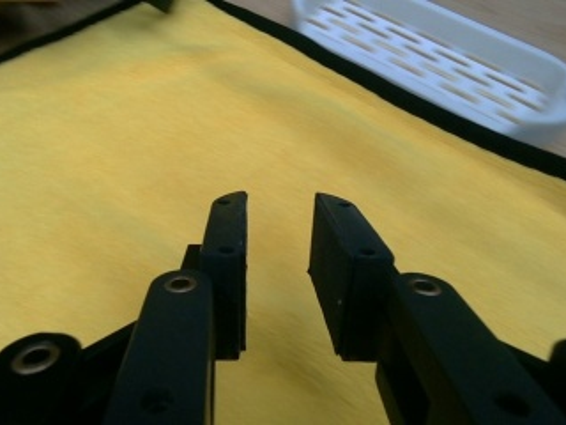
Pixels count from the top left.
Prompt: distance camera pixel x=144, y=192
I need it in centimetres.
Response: 17.1 centimetres

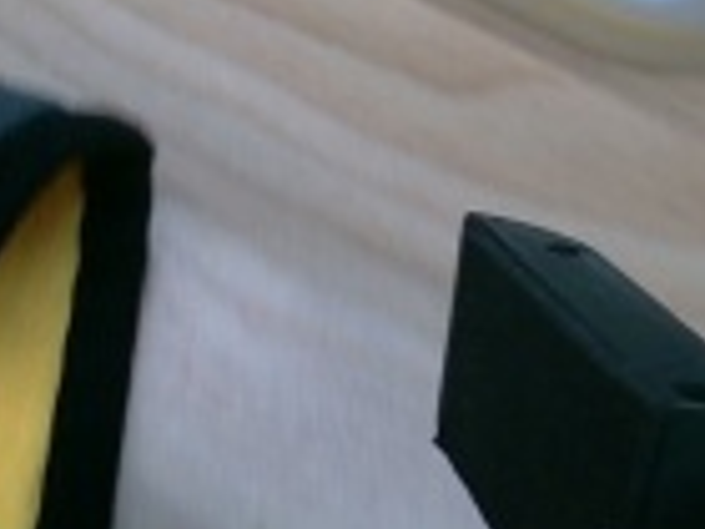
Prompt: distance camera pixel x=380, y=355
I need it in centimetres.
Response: 15.5 centimetres

